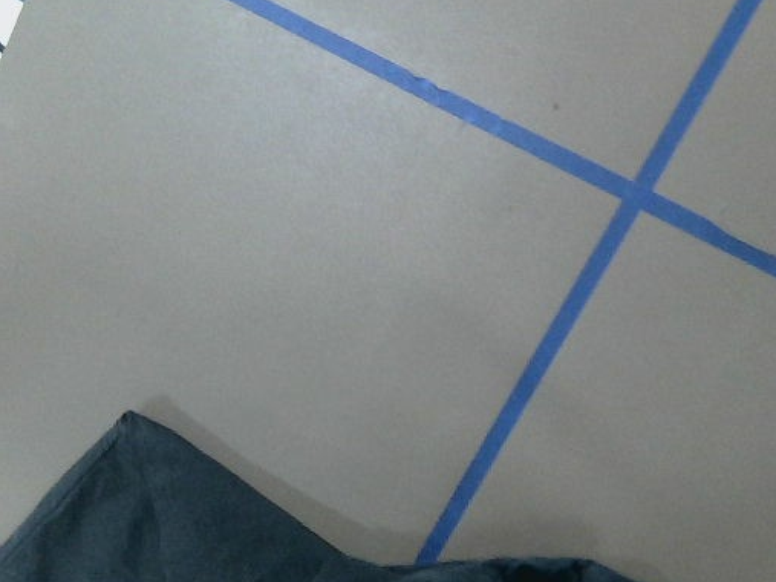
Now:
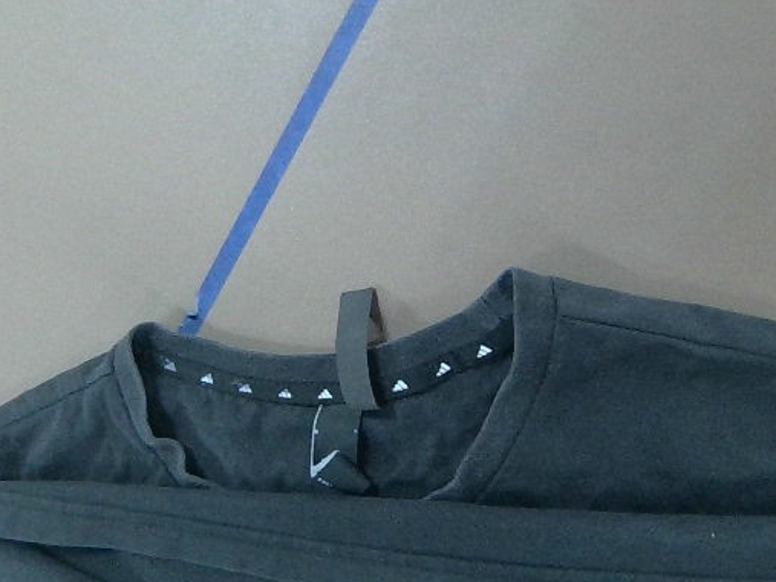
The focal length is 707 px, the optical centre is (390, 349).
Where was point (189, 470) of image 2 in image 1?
out of view
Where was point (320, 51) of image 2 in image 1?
[489, 415]
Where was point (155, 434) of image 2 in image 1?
out of view
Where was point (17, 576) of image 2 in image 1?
out of view
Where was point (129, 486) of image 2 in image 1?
out of view
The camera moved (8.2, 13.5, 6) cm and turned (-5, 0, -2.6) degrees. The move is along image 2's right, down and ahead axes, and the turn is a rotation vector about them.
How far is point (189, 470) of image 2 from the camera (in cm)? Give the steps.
Same point in image 1: out of view, so can't triangulate
Depth ≈ 34.2 cm
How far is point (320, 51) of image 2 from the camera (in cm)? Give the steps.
Same point in image 1: (489, 415)
Lens distortion: small
With the camera's turn undone = (489, 415) rotated by (5, 0, 2.6) degrees = (487, 358)
Parallax in y = 358 - 51 = 307 px
Pixels from centre = 358 - 349 = 9 px
Depth = (focal length · move down - pixels from centre · move ahead) / parallax = (707 · 13.5 - 9 · 6) / 307 = (9544.5 - 54) / 307 = 9490.5 / 307 = 30.9 cm
